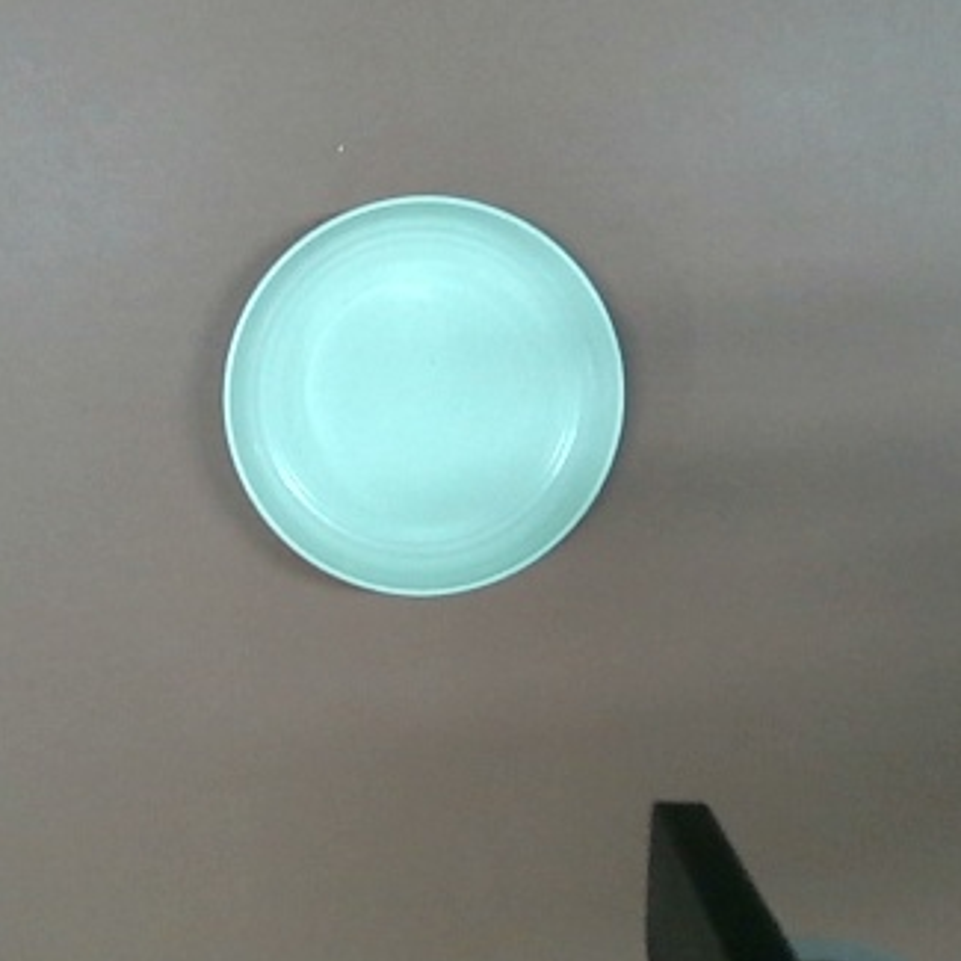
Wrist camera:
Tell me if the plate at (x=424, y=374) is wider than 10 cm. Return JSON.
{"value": true}

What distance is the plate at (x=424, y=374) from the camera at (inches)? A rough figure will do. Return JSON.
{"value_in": 21}

